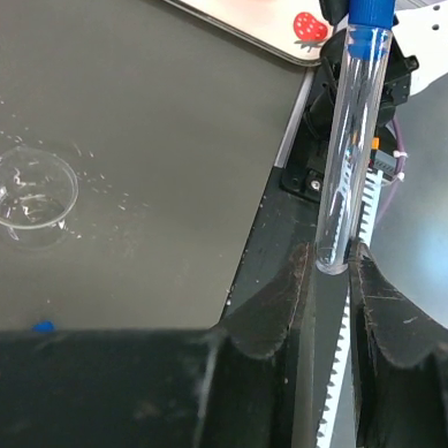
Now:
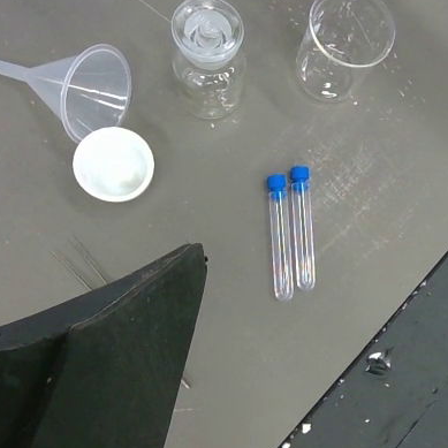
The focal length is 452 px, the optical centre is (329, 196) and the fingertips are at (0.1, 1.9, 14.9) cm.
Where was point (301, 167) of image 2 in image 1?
[43, 323]
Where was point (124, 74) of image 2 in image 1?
out of view
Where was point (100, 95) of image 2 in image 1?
out of view
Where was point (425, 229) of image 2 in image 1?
[191, 316]
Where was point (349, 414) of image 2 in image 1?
out of view
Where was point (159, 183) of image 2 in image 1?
out of view
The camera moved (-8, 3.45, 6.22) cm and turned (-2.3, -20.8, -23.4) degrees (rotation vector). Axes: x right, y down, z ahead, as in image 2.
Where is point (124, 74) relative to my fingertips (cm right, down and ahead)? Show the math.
In image 1: out of view, so can't triangulate
Depth ≈ 30.2 cm
Right of the camera ≈ -13.8 cm
Down from the camera ≈ -8.3 cm
Offset = (right, down, depth) − fingertips = (-13.8, -8.3, 30.2) − (0.1, 1.9, 14.9) = (-13.9, -10.2, 15.3) cm
Is that point where the fingertips would close? no
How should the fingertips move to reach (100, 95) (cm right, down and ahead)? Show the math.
In image 1: out of view, so can't triangulate
Depth ≈ 29.2 cm
Right of the camera ≈ -15.0 cm
Down from the camera ≈ -6.6 cm
Offset = (right, down, depth) − fingertips = (-15.0, -6.6, 29.2) − (0.1, 1.9, 14.9) = (-15.1, -8.5, 14.3) cm
Is that point where the fingertips would close? no
